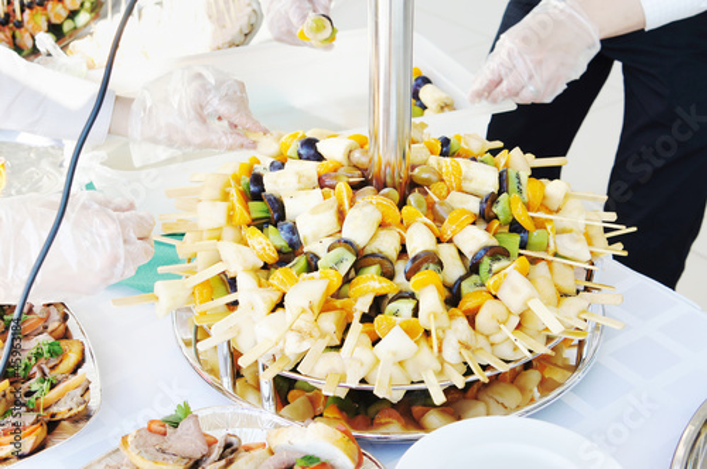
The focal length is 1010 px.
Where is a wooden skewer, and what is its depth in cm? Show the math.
Position in the image: (574, 219)
Opposite edges: (528, 212), (625, 226)
Apparent size = √((625 − 528)² + (226 − 212)²) = 98 px
Physical size ≈ 9.7 cm
Distance = focal length × physical size / apparent size = 1010 × 9.7 / 98 = 100.0 cm
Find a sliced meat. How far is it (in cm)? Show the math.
Position in the image: (185, 440)
Opposite edges: (159, 447), (202, 435)
Apparent size = √((202 − 159)² + (447 − 435)²) = 45 px
Physical size ≈ 3.8 cm
Distance = focal length × physical size / apparent size = 1010 × 3.8 / 45 = 85.3 cm
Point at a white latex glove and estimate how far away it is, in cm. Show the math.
Position in the image: (194, 110)
Opposite edges: (130, 109), (266, 129)
Apparent size = √((266 − 130)² + (129 − 109)²) = 137 px
Physical size ≈ 17.6 cm
Distance = focal length × physical size / apparent size = 1010 × 17.6 / 137 = 129.8 cm
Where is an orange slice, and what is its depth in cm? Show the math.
Position in the image: (371, 286)
Opposite edges: (349, 287), (396, 286)
Apparent size = √((396 − 349)² + (287 − 286)²) = 47 px
Physical size ≈ 4.4 cm
Distance = focal length × physical size / apparent size = 1010 × 4.4 / 47 = 94.6 cm
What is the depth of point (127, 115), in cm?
132.9
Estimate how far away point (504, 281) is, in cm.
93.4
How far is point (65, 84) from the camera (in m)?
1.29
